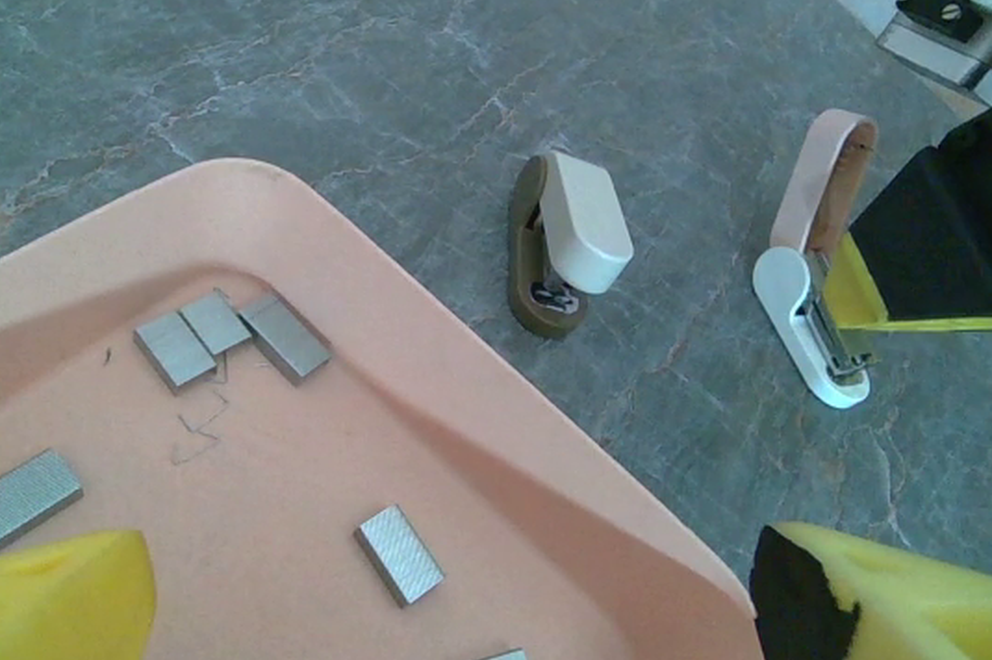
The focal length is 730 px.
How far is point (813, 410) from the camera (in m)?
0.278
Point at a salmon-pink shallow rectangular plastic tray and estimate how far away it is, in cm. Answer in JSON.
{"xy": [572, 570], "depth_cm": 19.8}
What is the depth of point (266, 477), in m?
0.187
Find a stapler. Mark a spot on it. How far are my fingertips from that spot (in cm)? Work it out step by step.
Where the fingertips would meet: at (450, 564), depth ~ 9.4 cm
Stapler: at (568, 228), depth ~ 22.6 cm
Ahead = object depth - fingertip depth = 22.6 - 9.4 = 13.2 cm
Right of the fingertips ~ 3.8 cm
Down from the fingertips ~ -5.5 cm
Distance = sqrt(ahead**2 + right**2 + down**2) = sqrt(13.2**2 + 3.8**2 + (-5.5)**2) = 14.8 cm
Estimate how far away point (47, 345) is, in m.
0.174
